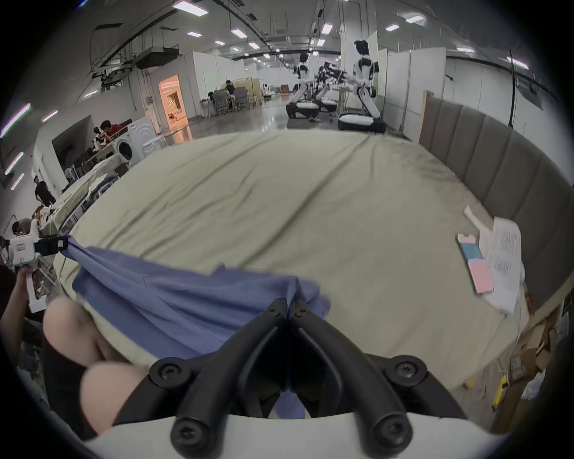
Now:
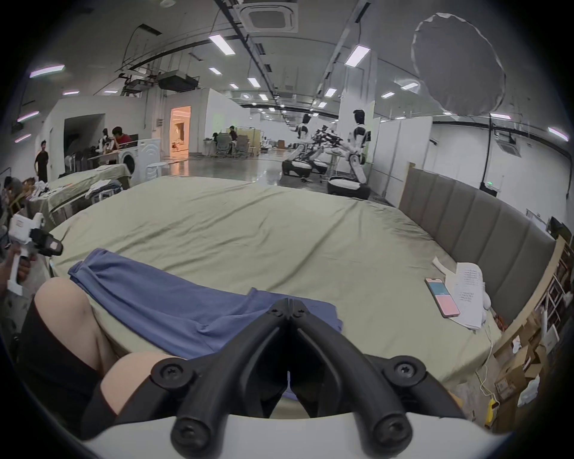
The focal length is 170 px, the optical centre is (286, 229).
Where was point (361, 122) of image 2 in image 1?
[365, 52]
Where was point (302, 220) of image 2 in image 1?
[297, 164]
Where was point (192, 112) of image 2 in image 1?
[180, 80]
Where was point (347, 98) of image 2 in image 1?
[346, 32]
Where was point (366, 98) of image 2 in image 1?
[368, 31]
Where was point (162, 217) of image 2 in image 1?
[146, 197]
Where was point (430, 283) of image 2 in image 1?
[461, 242]
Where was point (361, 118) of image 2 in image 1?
[365, 48]
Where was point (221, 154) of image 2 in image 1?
[221, 111]
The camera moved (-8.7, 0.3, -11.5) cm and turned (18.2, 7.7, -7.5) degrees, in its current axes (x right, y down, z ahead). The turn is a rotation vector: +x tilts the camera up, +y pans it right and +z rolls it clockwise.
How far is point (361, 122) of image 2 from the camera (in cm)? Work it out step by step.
Match in image 1: (365, 52)
Lens distortion: too large to triangulate
Depth ~ 219.7 cm
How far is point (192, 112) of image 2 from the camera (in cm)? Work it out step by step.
Match in image 1: (180, 80)
Lens distortion: too large to triangulate
Depth ~ 551.5 cm
